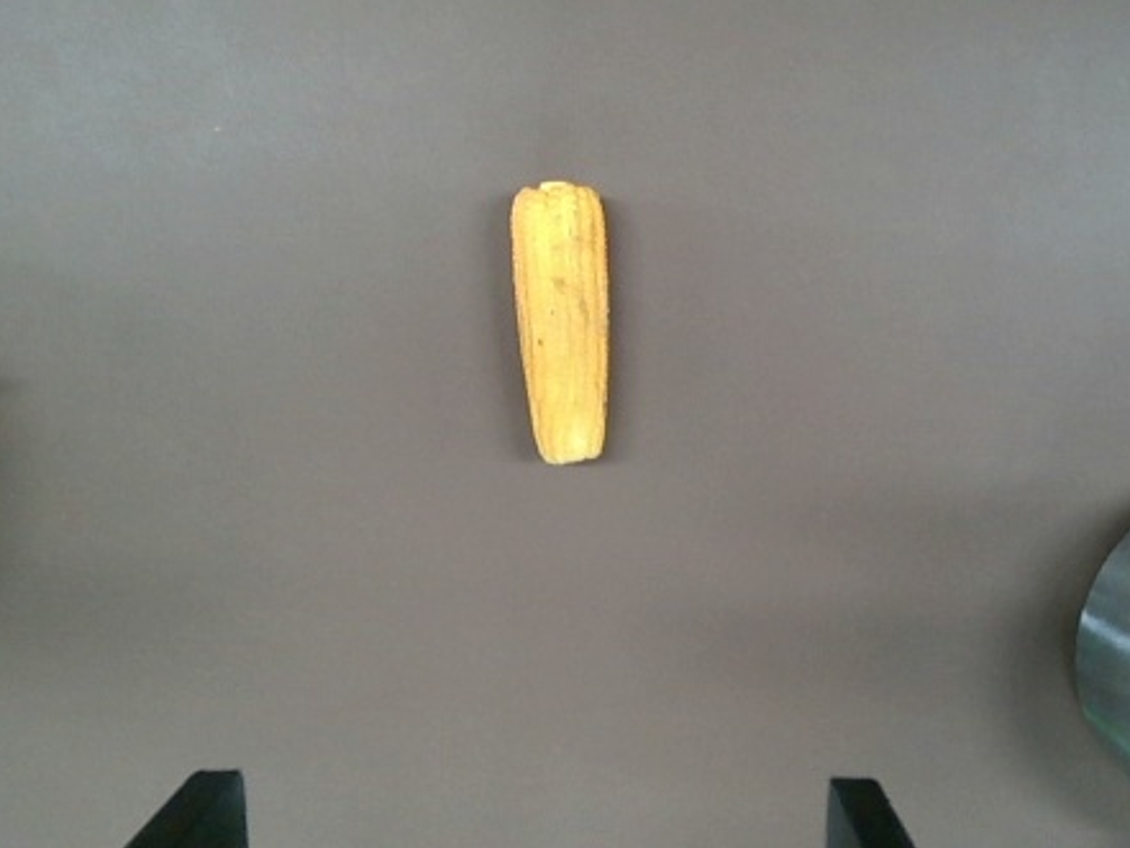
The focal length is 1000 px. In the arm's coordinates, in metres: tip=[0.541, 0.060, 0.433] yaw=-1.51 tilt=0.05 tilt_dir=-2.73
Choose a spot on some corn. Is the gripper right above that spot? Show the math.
Corn: pixel (562, 283)
Going straight down, the gripper lands at: (571, 432)
Offset right in the image: about -0.003 m
Offset up in the image: about 0.082 m
Image right, in the arm's axes = (cos(yaw), sin(yaw)) = (cos(-1.51), sin(-1.51)) = (0.061, -0.998)
Image up, in the arm's axes = (-sin(yaw), cos(yaw)) = (0.998, 0.061)
Move = offset right * image right + offset up * image up = -0.003 * (0.061, -0.998) + 0.082 * (0.998, 0.061) = (0.082, 0.008) m
New position = tip + move = (0.541, 0.060) + (0.082, 0.008) = (0.623, 0.068) m
Distance to move = sqrt(0.082^2 + 0.008^2) = 0.082 m
Lined up (within 0.02 m)? 0.082 >= 0.02, so no
